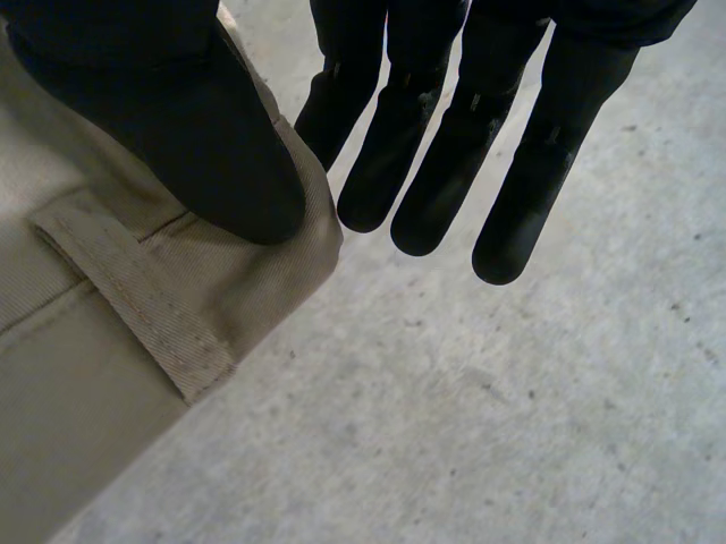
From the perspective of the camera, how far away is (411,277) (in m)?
0.66

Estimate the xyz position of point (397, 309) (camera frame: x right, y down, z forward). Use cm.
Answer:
(5.5, 5.9, 63.9)

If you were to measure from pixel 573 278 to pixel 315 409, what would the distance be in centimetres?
42.2

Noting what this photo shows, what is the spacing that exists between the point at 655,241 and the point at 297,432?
61.1cm

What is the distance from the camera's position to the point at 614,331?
0.64 meters

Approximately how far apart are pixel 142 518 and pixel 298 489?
0.640ft

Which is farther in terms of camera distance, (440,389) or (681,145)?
(681,145)

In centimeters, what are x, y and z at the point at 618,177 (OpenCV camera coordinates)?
(42.9, -15.0, 73.2)

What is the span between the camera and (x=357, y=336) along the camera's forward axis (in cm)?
62.5

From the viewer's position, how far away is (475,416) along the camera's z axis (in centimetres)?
59.6

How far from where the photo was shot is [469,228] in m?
0.68

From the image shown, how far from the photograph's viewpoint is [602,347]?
632 millimetres

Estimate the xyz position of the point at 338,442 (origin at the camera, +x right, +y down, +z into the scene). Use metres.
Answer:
(-0.027, 0.227, 0.580)

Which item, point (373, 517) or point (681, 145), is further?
point (681, 145)

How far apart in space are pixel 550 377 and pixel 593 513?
17.3 centimetres

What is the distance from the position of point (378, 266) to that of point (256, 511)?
0.36 meters

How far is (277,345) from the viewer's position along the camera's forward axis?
24.35 inches

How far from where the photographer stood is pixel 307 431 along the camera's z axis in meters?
0.58

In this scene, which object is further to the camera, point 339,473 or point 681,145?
point 681,145

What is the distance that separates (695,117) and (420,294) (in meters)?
0.60

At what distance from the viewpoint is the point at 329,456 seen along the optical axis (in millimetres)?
575
